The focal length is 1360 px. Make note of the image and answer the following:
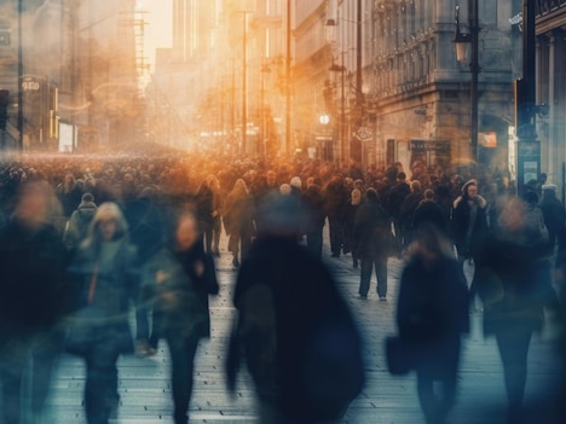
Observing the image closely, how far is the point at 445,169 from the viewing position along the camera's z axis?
44.8 meters

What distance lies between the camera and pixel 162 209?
12.7m

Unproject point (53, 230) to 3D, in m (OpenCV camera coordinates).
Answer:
(-1.62, 0.13, 9.63)

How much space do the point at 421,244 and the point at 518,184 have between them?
41.8ft

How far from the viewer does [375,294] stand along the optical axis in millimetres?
21461

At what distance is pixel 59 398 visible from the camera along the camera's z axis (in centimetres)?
1155

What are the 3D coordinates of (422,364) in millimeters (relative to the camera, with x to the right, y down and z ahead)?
(953, 1040, 9329)

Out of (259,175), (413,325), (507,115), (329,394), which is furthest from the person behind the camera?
(507,115)

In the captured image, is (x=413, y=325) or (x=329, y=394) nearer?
(x=329, y=394)

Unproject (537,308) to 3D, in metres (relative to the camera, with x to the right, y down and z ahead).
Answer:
(1.92, 0.73, 10.33)

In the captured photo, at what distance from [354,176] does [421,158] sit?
11.0m

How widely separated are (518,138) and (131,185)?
6.51 metres

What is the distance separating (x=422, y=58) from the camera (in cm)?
5922

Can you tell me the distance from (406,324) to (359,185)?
15.7 meters

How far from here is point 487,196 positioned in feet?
103

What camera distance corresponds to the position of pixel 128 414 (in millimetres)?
10725

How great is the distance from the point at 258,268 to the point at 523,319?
11.2 feet

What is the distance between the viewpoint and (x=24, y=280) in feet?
30.8

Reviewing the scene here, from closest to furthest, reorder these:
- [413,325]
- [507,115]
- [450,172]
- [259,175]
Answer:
[413,325], [259,175], [450,172], [507,115]

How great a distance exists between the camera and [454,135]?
5517 cm

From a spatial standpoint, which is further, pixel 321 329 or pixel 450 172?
pixel 450 172

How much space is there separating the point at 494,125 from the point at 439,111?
7.71 ft

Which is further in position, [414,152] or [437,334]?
[414,152]
